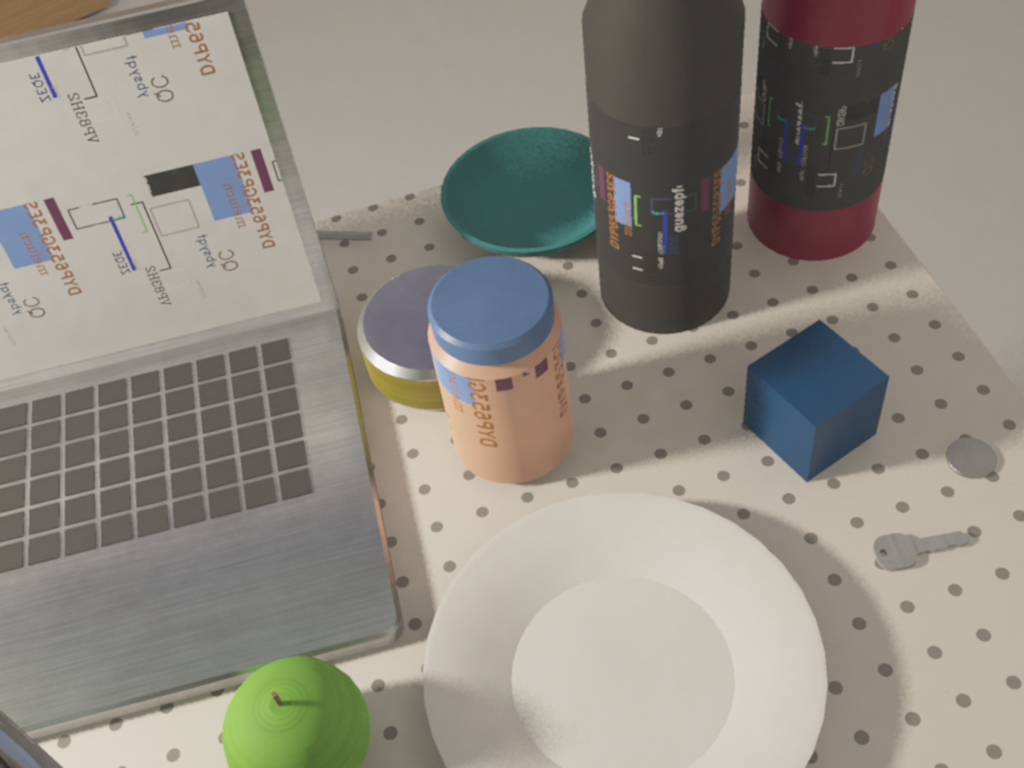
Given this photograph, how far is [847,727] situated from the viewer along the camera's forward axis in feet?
1.732

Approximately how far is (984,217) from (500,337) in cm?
139.0

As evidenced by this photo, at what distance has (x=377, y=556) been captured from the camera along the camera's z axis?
0.593m

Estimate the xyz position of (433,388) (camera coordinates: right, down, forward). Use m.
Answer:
(-0.042, 0.002, 0.641)

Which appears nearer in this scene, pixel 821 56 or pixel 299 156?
pixel 821 56

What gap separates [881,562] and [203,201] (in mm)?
392

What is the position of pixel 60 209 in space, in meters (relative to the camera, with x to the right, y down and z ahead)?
(-0.234, -0.091, 0.618)

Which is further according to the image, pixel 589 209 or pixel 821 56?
pixel 589 209

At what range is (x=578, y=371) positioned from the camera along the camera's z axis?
0.668 metres

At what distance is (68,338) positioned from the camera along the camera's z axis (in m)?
0.673

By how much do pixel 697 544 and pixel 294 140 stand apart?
157.0 centimetres

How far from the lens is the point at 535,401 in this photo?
572 millimetres

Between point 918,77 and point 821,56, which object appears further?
point 918,77

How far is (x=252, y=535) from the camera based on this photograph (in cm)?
60.9

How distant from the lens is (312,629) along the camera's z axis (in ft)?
1.877

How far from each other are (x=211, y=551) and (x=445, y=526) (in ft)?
0.392

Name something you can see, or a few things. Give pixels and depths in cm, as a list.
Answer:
- bowl [523,192]: 75.7 cm
- plate [624,645]: 55.9 cm

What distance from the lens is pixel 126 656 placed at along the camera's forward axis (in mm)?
574
